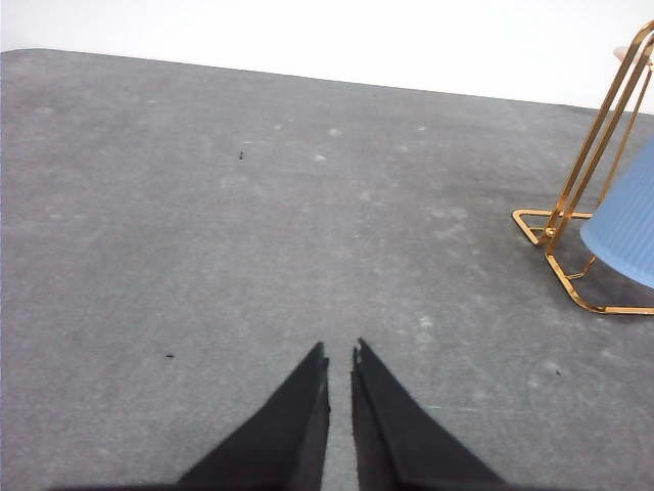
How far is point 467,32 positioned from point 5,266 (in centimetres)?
62.9

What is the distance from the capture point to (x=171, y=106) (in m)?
0.537

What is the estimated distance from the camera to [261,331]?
0.271m

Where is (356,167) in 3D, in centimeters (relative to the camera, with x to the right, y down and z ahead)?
(1.6, -7.8, 46.7)

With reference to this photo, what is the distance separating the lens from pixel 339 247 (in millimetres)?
351

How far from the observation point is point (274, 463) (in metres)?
0.072

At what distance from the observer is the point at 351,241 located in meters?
0.358

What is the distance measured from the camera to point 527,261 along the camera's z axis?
366 millimetres

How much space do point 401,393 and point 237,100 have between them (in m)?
0.545

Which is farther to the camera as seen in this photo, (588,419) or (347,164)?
(347,164)

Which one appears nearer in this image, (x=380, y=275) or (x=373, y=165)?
(x=380, y=275)

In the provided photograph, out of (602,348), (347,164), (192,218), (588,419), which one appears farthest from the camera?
(347,164)

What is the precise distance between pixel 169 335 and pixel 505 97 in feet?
2.113

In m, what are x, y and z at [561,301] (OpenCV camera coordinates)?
(0.156, 0.040, 0.329)

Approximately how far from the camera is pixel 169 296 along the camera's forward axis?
0.937 ft

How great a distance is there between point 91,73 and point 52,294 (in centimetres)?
43.7

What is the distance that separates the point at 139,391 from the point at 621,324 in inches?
11.93

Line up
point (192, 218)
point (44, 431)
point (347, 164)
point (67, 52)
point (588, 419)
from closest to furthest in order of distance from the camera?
point (44, 431)
point (588, 419)
point (192, 218)
point (347, 164)
point (67, 52)

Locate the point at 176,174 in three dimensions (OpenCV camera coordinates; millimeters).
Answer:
(-145, -62, 411)

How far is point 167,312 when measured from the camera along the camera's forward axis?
275 millimetres

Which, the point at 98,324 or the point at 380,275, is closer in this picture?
the point at 98,324

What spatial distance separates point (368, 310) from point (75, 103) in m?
0.423

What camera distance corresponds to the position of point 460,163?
0.505 metres
